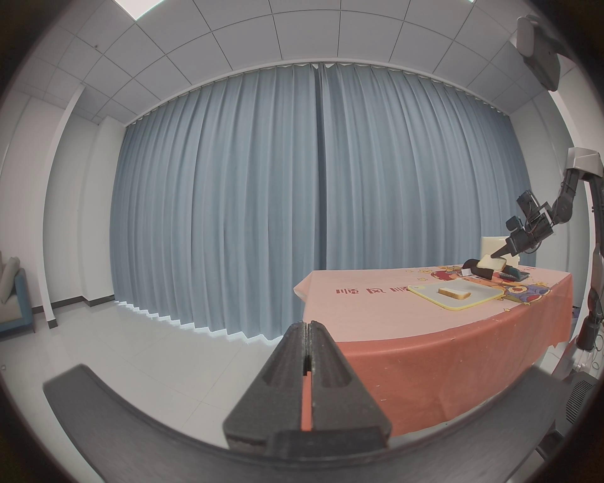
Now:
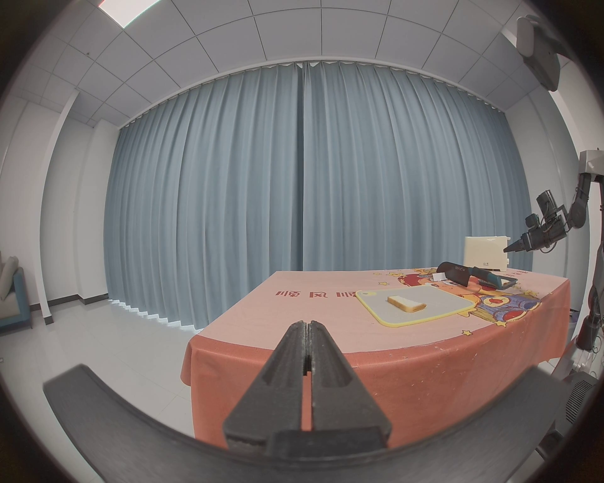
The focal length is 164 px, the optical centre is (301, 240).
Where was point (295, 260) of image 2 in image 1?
[318, 260]
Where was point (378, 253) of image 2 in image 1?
[397, 252]
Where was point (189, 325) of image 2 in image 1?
[203, 327]
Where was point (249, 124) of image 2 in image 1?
[267, 123]
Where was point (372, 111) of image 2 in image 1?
[388, 114]
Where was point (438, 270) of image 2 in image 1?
[464, 266]
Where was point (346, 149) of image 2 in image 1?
[366, 151]
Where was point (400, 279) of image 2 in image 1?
[434, 275]
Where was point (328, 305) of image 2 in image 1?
[392, 298]
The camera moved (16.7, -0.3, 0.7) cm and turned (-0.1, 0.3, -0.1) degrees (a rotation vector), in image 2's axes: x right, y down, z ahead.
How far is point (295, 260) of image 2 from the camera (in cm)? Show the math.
Match in image 1: (318, 260)
Lens distortion: small
With the camera's turn undone = (318, 260) rotated by (0.1, -0.3, 0.1) degrees = (317, 260)
Parallax in x = 317 - 295 = 22 px
Pixels from centre = 317 - 301 = 16 px
Depth = (focal length * move right - pixels from centre * move ahead) / parallax = (164 * 16.7 - 16 * 0.7) / 22 = (2738.8 - 11.2) / 22 = 2727.6 / 22 = 124.0 cm
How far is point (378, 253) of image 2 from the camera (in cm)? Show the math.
Match in image 1: (397, 252)
Lens distortion: too large to triangulate
Estimated depth ~ 118.9 cm
